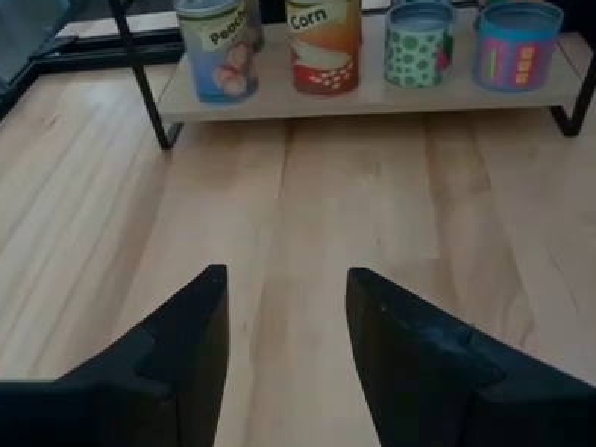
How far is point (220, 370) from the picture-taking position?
3.60 inches

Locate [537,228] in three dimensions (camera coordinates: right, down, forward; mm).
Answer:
(190, 3, 409)

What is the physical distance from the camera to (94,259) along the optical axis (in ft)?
1.395

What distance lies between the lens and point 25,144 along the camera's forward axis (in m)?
0.572

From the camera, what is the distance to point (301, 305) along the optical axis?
374mm

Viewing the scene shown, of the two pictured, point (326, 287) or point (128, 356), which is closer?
point (128, 356)

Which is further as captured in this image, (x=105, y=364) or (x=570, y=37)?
(x=570, y=37)

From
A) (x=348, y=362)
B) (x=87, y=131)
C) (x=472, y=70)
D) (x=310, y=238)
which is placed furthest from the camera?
(x=87, y=131)

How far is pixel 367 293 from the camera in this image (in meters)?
0.094

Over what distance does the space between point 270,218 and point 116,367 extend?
382mm

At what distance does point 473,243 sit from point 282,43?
0.332 m

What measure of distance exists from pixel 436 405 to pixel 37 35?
153.74 inches

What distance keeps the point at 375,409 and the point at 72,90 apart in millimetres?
693

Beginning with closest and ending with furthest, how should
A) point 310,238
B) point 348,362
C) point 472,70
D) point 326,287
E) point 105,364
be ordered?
point 105,364, point 348,362, point 326,287, point 310,238, point 472,70

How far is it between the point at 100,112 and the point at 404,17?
38.2cm

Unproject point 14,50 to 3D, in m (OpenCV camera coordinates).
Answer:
(-1.910, -1.164, 3.093)

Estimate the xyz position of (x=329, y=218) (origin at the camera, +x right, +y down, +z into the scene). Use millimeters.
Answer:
(27, -4, 436)

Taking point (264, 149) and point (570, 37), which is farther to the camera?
point (570, 37)

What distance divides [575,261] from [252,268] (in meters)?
0.244

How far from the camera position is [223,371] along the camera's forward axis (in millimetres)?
94

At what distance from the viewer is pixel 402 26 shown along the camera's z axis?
0.457 meters

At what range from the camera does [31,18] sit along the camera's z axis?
11.377 feet

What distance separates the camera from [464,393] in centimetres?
6.3
